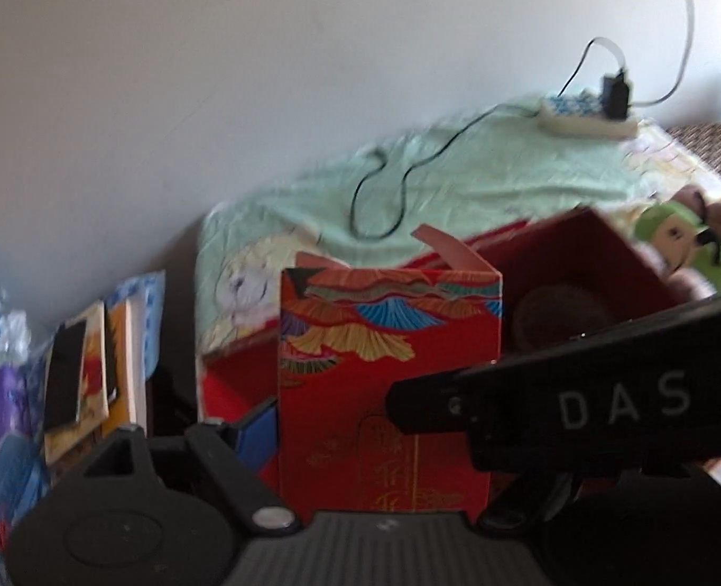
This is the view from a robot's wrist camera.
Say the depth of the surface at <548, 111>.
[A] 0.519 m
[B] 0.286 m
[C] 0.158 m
[A]
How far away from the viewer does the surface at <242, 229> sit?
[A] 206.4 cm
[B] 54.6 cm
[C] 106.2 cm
[B]
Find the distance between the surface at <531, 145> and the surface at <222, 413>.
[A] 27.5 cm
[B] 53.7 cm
[B]
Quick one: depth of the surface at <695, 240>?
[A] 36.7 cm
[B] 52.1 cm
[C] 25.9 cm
[C]
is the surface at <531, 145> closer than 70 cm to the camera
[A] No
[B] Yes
[B]
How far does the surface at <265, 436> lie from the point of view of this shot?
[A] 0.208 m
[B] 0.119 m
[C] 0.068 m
[B]
